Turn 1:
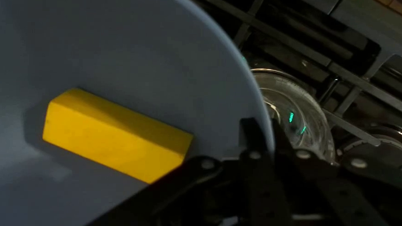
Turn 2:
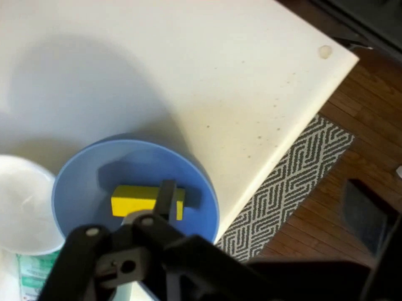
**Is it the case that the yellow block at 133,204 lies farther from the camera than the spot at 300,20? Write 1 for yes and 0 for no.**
1

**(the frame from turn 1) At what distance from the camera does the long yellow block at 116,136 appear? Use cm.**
21.0

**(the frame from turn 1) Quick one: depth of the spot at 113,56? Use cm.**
20.8

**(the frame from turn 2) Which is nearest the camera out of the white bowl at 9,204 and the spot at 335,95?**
white bowl at 9,204

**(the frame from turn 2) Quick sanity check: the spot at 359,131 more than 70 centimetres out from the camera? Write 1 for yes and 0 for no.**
1

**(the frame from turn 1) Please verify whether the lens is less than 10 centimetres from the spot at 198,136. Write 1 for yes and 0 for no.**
0

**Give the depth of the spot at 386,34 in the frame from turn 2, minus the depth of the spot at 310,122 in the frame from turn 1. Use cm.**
-6.9

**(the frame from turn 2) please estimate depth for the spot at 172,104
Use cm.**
33.3

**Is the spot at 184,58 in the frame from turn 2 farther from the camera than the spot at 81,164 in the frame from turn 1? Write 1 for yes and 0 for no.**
1

